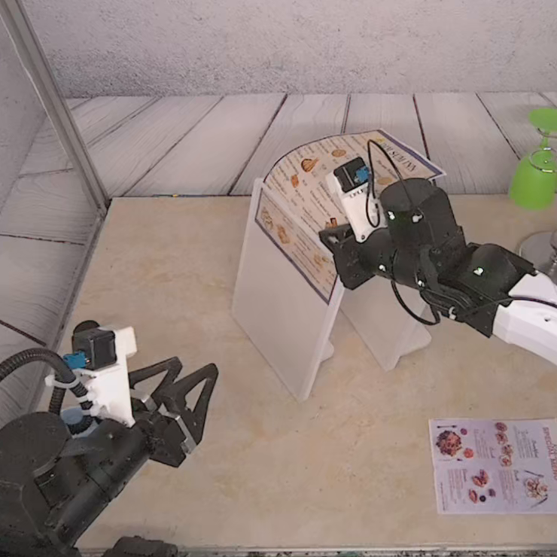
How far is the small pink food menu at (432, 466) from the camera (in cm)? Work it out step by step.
Edge pixels: (427, 419), (436, 514)
Real size ~ 13.9 cm
Size in pixels = sqrt((436 - 427)**2 + (514 - 419)**2) = 95 px
Focal length ~ 570 px
Depth = focal length * real size / size in pixels = 570 * 13.9 / 95 = 83.4 cm
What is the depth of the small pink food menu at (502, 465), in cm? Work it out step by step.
Edge pixels: (501, 416), (504, 514)
Real size ~ 14.3 cm
Size in pixels = sqrt((504 - 501)**2 + (514 - 416)**2) = 98 px
Depth = focal length * real size / size in pixels = 570 * 14.3 / 98 = 83.2 cm
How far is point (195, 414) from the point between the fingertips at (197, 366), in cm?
6.1
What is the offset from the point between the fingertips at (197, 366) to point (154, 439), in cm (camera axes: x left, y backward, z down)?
1.7, 9.2, 4.8
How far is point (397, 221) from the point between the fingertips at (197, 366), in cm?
26.8
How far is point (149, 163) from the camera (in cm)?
120.4
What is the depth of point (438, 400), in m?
0.94
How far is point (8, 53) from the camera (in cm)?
95.2
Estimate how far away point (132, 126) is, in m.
1.13
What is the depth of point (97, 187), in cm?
122.9
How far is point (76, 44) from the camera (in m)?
1.00
